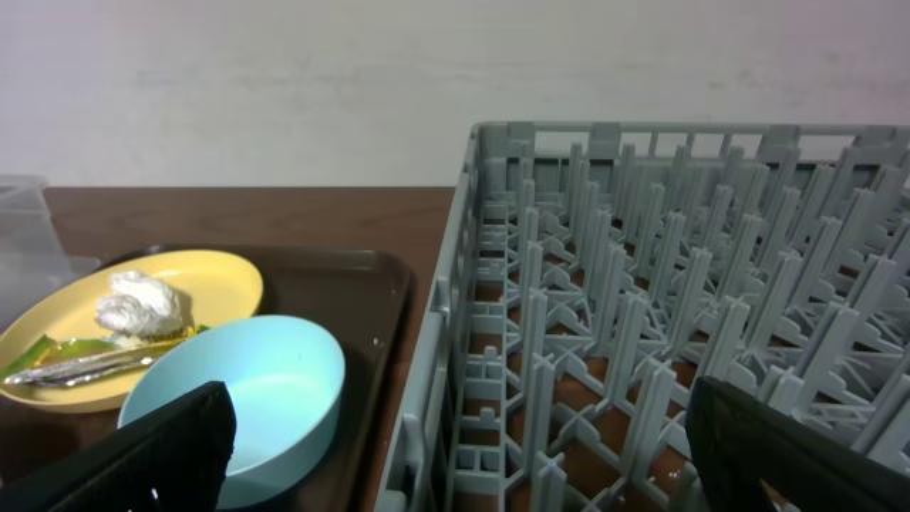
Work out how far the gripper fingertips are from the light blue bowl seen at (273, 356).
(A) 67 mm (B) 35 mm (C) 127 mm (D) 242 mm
(D)

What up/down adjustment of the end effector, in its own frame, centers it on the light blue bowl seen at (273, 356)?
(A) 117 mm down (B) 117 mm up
(A)

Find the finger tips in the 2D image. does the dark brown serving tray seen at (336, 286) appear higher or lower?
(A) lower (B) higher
(B)

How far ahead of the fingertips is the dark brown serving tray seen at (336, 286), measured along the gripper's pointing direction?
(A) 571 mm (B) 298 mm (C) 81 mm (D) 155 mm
(B)

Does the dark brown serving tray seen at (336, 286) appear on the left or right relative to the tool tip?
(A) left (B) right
(A)

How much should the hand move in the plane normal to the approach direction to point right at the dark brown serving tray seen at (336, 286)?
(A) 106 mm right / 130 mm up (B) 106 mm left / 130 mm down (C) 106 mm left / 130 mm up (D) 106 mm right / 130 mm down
(B)

